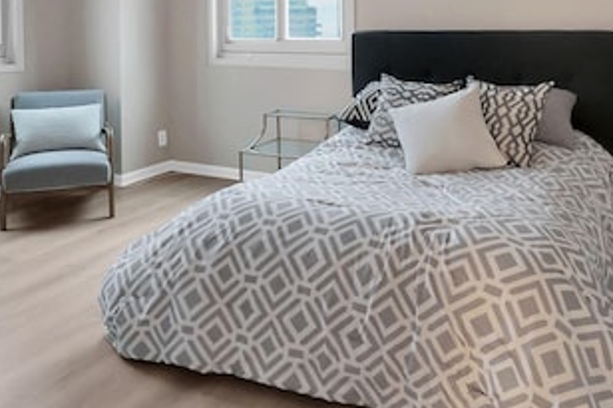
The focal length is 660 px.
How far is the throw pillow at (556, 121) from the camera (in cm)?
342.6
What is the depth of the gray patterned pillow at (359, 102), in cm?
394.1
